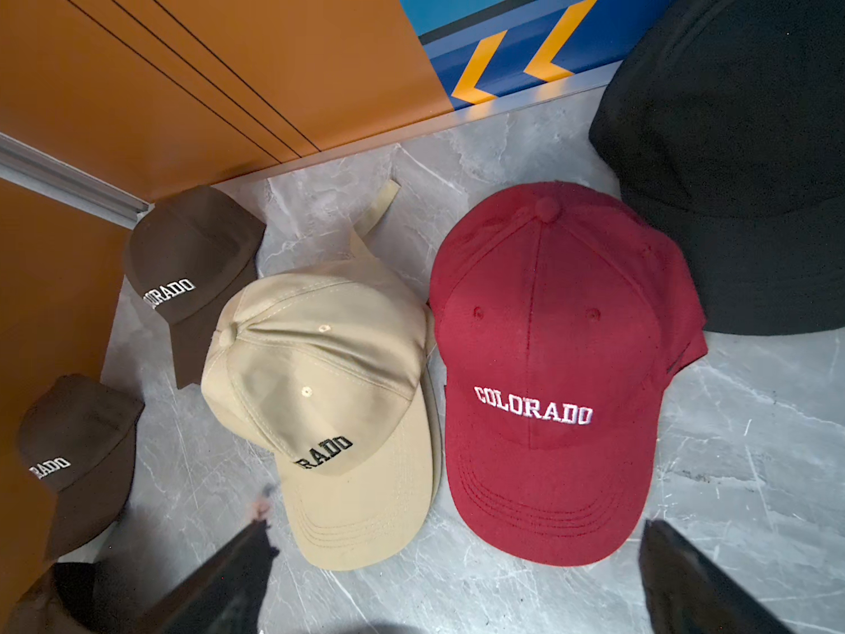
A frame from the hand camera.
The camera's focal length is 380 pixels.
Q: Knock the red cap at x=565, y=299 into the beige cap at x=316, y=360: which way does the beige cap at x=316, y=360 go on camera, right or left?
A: Left.
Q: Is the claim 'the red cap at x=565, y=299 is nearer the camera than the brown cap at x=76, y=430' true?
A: Yes.
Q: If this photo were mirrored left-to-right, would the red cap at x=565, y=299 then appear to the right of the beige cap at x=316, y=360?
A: No.
